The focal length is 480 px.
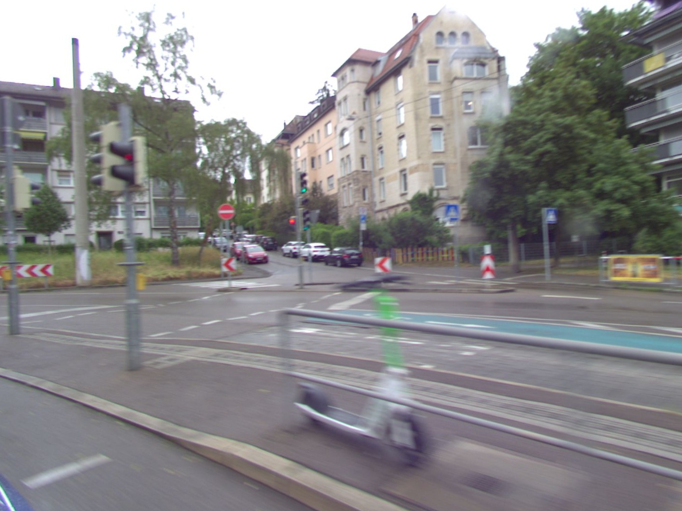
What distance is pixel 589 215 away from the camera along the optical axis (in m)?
20.2

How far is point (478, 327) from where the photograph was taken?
359 inches

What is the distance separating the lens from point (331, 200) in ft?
200

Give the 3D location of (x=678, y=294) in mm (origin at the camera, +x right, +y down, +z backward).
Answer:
(10353, 1151, -13941)

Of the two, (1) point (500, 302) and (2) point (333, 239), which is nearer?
(1) point (500, 302)

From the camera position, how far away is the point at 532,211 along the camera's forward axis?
2161 centimetres

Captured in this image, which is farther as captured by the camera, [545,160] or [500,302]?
[545,160]

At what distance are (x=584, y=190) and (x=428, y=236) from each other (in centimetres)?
1528

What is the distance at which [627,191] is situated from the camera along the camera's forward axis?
64.9 ft

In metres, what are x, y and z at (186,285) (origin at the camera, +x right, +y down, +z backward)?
(-7.59, 1.46, -24.51)

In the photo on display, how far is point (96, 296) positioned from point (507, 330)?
16.1 meters

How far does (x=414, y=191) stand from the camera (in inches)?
1703

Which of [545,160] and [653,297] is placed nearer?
[653,297]

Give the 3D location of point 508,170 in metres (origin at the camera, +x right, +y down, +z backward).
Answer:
(7.91, -3.91, -22.08)

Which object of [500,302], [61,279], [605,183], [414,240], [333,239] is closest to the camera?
[500,302]

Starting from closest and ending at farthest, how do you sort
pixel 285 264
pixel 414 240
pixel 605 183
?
pixel 605 183 → pixel 414 240 → pixel 285 264

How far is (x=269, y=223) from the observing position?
59152 mm

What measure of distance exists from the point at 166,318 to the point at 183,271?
17.9 m

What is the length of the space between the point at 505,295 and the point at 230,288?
12.4 m

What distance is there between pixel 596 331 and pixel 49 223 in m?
38.7

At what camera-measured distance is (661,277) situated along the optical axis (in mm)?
14754

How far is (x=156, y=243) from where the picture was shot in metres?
43.9

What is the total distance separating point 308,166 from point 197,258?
3369 cm
